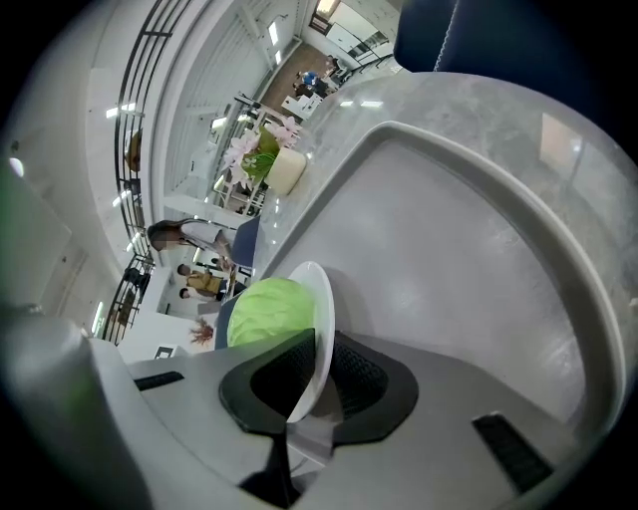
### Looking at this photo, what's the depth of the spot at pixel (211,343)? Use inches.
37.0 in or so.

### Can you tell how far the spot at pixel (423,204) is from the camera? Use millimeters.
The camera is 88 mm from the spot at pixel (423,204).

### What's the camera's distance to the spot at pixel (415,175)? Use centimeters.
About 9.6 cm from the camera.

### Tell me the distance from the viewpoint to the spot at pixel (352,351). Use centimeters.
About 7.5 cm.

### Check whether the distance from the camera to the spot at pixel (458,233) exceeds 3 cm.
Yes.

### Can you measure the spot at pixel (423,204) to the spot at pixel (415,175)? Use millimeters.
Roughly 28 mm.

